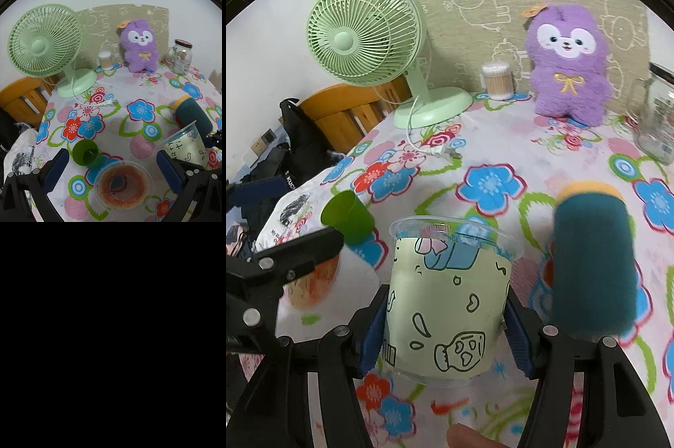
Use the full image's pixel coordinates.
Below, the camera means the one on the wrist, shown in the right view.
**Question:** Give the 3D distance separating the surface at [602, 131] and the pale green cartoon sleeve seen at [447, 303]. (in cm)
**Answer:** 34.8 cm

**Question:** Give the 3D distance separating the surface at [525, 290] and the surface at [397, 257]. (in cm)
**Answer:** 11.2 cm

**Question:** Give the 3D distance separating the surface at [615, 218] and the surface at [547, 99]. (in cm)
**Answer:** 25.2 cm

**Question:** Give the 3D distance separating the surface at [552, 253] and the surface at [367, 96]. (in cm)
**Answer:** 63.4 cm

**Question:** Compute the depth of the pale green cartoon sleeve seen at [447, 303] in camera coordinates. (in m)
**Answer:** 0.078 m

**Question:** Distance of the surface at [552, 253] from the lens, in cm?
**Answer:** 16.9 cm

